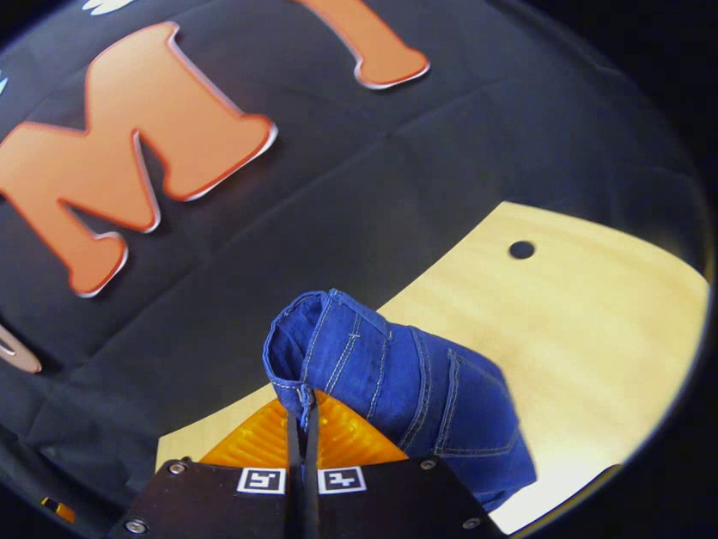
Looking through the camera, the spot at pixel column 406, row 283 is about 467 mm away.
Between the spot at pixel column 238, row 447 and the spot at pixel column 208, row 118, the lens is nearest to the spot at pixel column 238, row 447.
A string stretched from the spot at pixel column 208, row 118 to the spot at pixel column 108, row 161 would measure 134 mm.
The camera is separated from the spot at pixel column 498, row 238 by 422 mm.
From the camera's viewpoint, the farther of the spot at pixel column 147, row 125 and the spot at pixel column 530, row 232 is the spot at pixel column 530, row 232.
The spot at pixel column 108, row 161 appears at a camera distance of 191 mm.
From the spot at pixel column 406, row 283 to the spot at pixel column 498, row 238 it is 184 mm.
